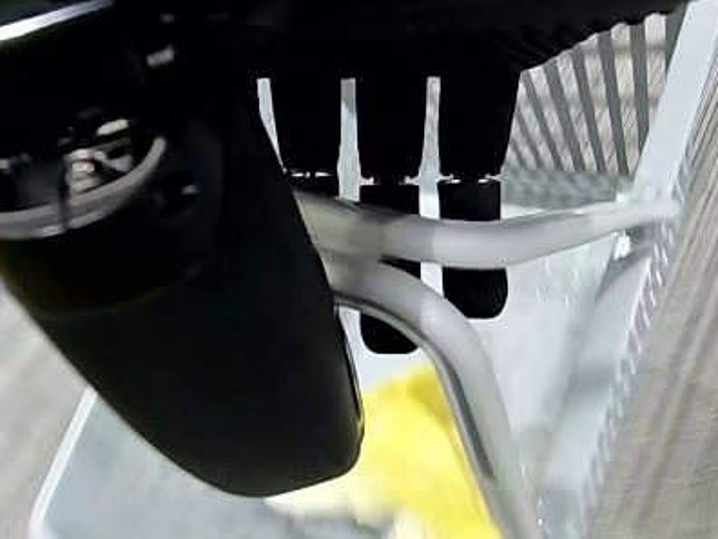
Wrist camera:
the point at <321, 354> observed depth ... 0.08 m
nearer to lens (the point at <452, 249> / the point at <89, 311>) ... The point at <89, 311>
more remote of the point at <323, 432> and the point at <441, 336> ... The point at <441, 336>
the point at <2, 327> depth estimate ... 0.83 m
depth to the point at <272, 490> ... 0.09 m
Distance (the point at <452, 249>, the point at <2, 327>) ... 0.92 m
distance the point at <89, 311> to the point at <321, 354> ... 0.03 m
